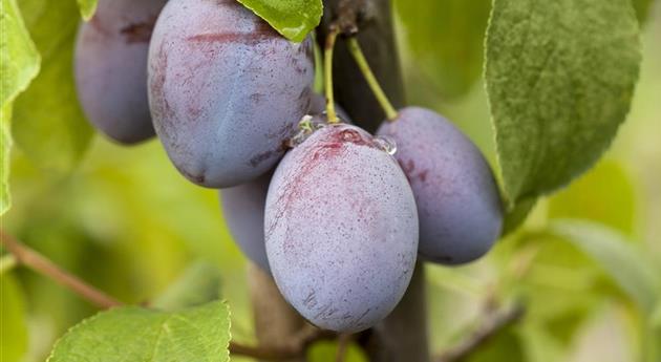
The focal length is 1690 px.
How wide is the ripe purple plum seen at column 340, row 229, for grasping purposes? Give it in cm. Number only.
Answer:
3.1
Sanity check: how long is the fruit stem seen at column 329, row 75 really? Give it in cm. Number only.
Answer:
2.1
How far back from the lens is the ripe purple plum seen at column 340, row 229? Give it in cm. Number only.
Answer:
34.0
